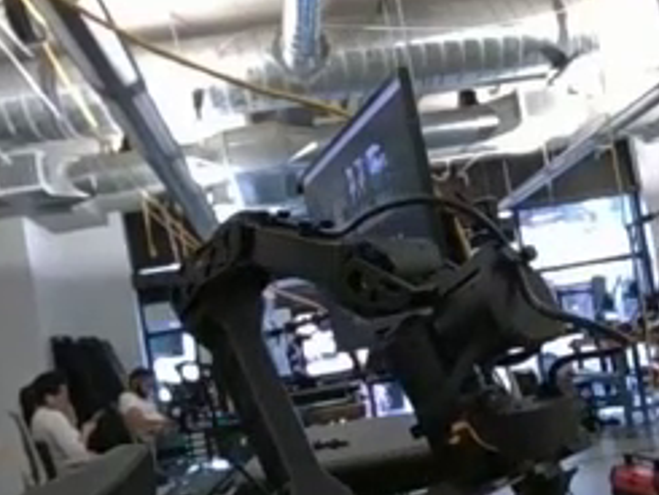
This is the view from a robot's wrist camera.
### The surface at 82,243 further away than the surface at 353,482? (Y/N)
Y

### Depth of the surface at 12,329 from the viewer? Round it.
Somewhere near 5.4 m.

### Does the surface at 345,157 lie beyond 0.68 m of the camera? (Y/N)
Y

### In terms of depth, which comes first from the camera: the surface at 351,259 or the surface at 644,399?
I'd say the surface at 351,259.

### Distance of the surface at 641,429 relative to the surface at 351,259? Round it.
4.8 m or so.

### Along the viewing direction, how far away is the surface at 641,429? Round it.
Roughly 5.0 m.

